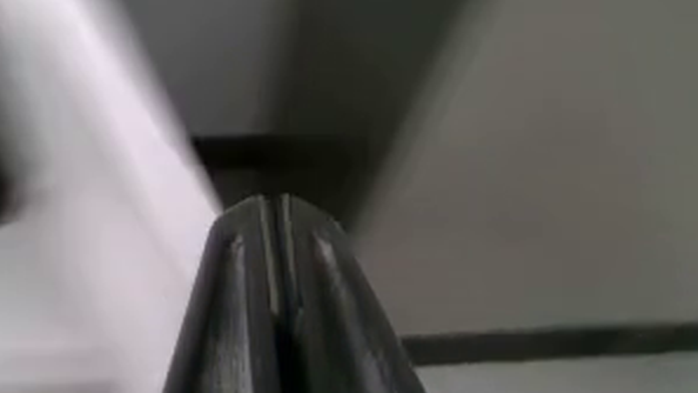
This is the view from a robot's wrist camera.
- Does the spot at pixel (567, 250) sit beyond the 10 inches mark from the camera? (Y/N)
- Y
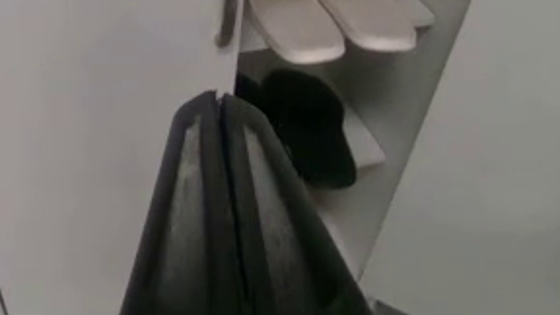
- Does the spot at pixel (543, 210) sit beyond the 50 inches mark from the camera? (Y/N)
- N
